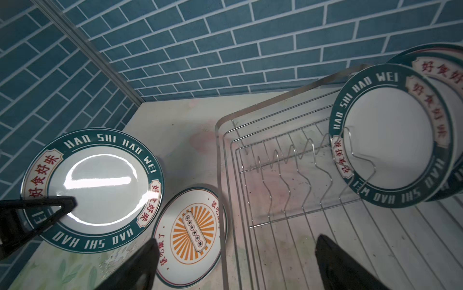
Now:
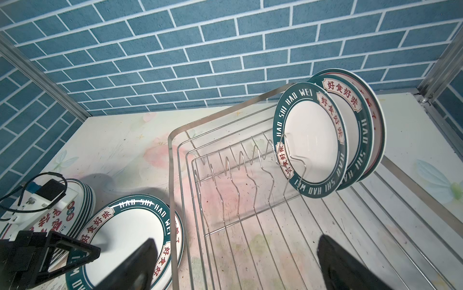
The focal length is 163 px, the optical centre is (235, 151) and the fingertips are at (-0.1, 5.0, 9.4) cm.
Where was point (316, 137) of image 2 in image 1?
[395, 134]
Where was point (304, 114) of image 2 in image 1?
[381, 104]
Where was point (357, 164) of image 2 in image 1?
[460, 175]
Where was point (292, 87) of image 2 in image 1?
[365, 70]
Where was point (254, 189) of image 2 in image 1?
[304, 187]
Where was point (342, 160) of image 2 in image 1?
[440, 167]
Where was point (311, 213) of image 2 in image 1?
[374, 222]
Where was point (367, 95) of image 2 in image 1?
out of view
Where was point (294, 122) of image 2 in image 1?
[362, 113]
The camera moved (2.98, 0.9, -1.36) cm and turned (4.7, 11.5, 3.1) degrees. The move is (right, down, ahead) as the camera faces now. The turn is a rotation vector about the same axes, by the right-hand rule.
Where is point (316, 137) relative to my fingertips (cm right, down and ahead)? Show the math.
Match in image 1: (395, 134)
Lens distortion: small
Without the rotation = (395, 134) rotated by (-4.7, -11.5, -3.1) degrees = (339, 142)
Parallax in x = 339 - 316 = 23 px
Pixels from centre = 339 - 235 = 104 px
Depth = (focal length * move right - pixels from centre * move ahead) / parallax = (163 * 2.98 - 104 * (-1.36)) / 23 = (485.74 - (-141.44)) / 23 = 627.18 / 23 = 27.3 cm
Right of the camera = (x - centre x) * depth / focal length = (316 - 235) * 27.3 / 163 = 13.6 cm
Down from the camera = (y - centre y) * depth / focal length = (137 - 151) * 27.3 / 163 = -2.3 cm
From the fingertips = (right, down, depth) - fingertips = (13.6, -2.3, 27.3) - (-0.1, 5.0, 9.4) = (13.7, -7.3, 17.9) cm
If I closed now, would that point be between the fingertips? no
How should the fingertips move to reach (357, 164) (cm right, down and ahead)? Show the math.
Match in image 1: (460, 175)
Lens distortion: small
Without the rotation = (460, 175) rotated by (-4.7, -11.5, -3.1) degrees = (387, 173)
Parallax in x = 387 - 357 = 30 px
Pixels from centre = 387 - 235 = 152 px
Depth = (focal length * move right - pixels from centre * move ahead) / parallax = (163 * 2.98 - 152 * (-1.36)) / 30 = (485.74 - (-206.72)) / 30 = 692.46 / 30 = 23.1 cm
Right of the camera ~ 17.4 cm
Down from the camera ~ 1.7 cm
From the fingertips = (right, down, depth) - fingertips = (17.4, 1.7, 23.1) - (-0.1, 5.0, 9.4) = (17.5, -3.3, 13.7) cm
If I closed now, would that point be between the fingertips? no
